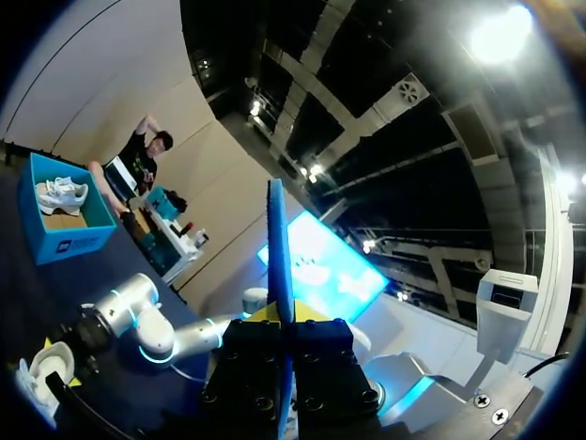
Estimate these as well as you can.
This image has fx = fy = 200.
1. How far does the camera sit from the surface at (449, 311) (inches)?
About 185.7 inches from the camera.
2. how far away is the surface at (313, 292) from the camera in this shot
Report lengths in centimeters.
The camera is 151.6 centimeters from the surface at (313, 292).
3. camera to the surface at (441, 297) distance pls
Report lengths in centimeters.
482.8 centimeters or so.
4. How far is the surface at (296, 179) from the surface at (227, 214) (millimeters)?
Around 5064 millimeters.
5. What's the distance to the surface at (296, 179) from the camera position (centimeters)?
697.9 centimeters or so.
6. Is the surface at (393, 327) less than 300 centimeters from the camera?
yes
